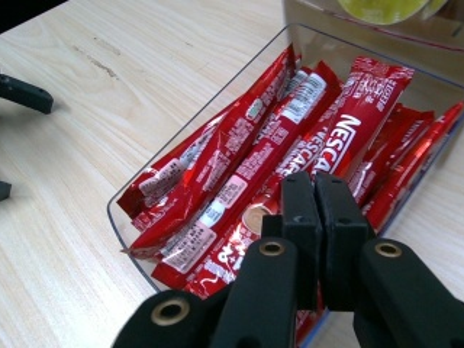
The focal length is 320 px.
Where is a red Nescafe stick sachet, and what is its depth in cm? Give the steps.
Location: (161, 221)
Opposite edges: (206, 147), (233, 169)
Apparent size = √((233 − 206)² + (169 − 147)²) = 35 px
Real size ≈ 1.8 cm
Depth = focal length × real size / apparent size = 320 × 1.8 / 35 = 16.5 cm
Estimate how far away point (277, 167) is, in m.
0.169
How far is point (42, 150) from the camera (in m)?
0.278
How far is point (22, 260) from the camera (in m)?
0.220
